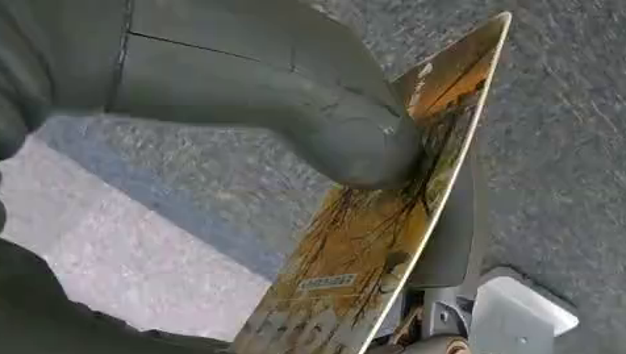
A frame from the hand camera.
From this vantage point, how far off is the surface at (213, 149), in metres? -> approx. 1.119 m
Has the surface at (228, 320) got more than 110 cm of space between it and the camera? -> yes
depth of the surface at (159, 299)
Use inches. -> approx. 59.8 in
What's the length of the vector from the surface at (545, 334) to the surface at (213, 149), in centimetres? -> approx. 81.5 cm
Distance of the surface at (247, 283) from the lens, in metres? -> approx. 1.399 m
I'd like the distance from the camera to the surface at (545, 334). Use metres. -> approx. 1.198 m
